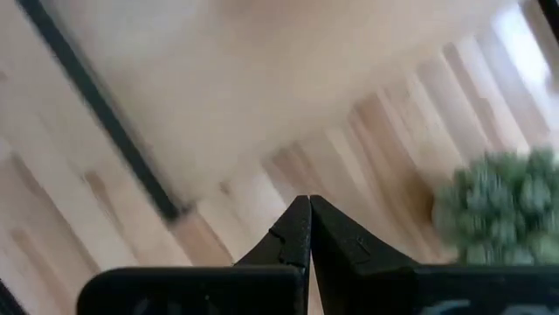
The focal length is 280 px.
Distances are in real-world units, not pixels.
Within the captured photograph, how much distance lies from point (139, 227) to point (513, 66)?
504 millimetres

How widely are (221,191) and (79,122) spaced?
179 millimetres

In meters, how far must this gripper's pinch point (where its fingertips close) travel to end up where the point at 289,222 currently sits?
0.031

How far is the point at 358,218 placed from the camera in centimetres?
35.3

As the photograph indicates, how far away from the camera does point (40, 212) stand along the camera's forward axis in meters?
0.322

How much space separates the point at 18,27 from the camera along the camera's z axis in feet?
1.018

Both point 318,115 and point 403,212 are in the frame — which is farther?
point 403,212

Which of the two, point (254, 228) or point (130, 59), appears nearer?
point (130, 59)

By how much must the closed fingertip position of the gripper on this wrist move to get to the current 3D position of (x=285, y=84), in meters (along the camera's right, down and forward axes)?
(-0.009, -0.068, 0.081)

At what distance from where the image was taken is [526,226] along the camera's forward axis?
0.767 ft

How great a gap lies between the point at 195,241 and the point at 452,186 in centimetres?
28.9

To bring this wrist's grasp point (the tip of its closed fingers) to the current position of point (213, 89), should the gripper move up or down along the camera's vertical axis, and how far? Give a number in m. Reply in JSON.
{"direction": "up", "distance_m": 0.064}

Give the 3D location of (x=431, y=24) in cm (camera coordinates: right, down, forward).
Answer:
(10.3, -9.3, 19.5)

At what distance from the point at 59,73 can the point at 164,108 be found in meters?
0.228

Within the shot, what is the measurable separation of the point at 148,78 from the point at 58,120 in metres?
0.217

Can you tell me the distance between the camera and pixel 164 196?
18.7 centimetres

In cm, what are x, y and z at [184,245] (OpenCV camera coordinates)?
(-11.7, 10.4, 33.8)

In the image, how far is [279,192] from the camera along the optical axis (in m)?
0.343

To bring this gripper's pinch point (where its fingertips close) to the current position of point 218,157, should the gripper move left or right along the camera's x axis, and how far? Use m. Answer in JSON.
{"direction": "left", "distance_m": 0.053}

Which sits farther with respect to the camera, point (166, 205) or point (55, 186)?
point (55, 186)

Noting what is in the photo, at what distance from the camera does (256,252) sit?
0.209ft

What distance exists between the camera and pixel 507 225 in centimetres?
23.9

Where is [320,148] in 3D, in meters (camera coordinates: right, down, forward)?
(0.046, -0.013, 0.345)

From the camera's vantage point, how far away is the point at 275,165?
13.44 inches

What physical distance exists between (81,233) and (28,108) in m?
0.153
